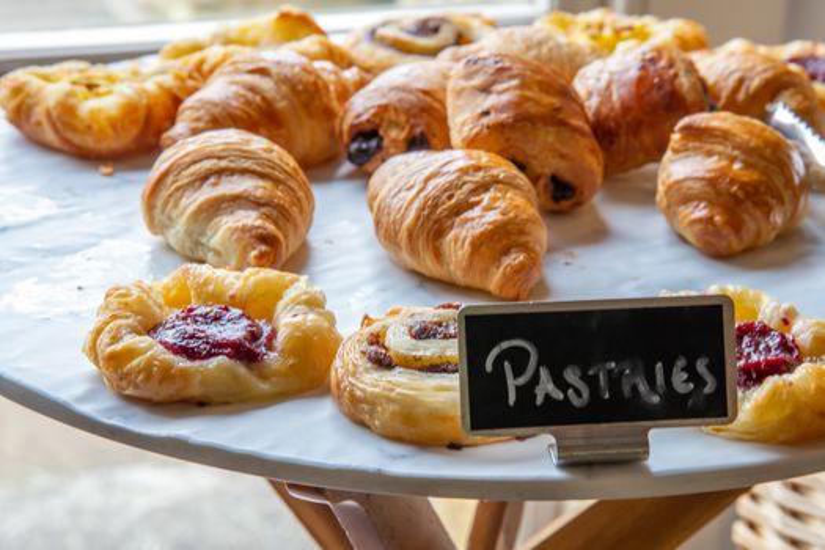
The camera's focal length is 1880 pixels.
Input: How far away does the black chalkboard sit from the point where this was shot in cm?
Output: 59.1 centimetres.
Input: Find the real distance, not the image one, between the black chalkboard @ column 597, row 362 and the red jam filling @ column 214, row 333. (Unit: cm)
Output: 15.2 centimetres.
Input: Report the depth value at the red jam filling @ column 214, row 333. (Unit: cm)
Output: 67.3 centimetres.
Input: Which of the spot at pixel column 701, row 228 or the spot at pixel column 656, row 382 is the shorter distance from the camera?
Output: The spot at pixel column 656, row 382.
